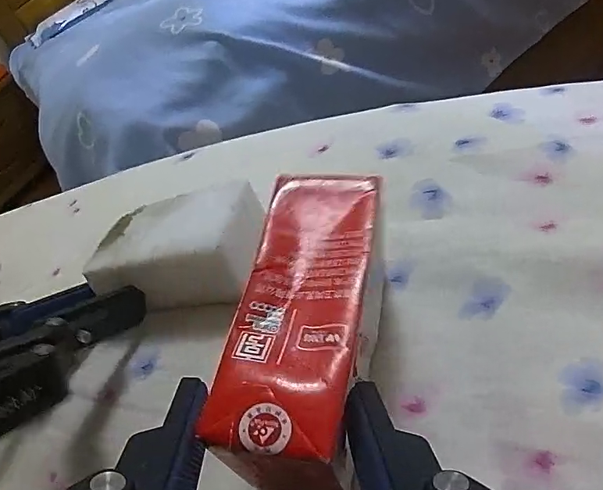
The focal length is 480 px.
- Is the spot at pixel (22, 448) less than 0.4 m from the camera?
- yes
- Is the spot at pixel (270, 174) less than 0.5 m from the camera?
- yes
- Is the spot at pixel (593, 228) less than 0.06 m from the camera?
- no
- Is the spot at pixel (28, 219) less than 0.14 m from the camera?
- no
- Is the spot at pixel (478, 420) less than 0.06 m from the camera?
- no
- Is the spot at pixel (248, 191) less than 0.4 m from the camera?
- yes
